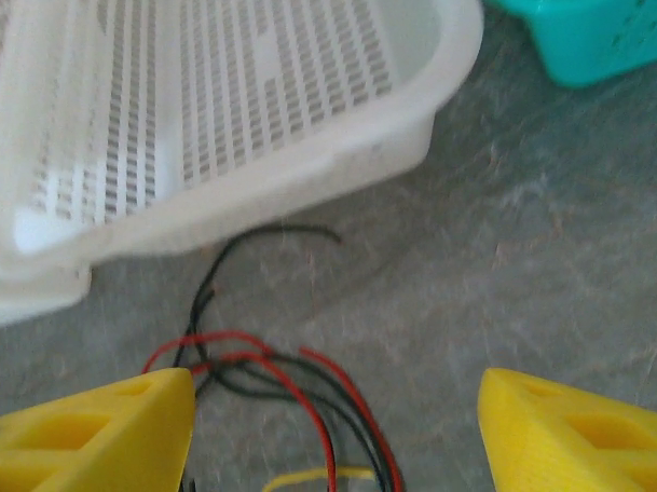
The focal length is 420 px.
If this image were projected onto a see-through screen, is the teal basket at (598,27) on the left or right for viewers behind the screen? left
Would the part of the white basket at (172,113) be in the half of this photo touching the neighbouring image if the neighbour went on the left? yes
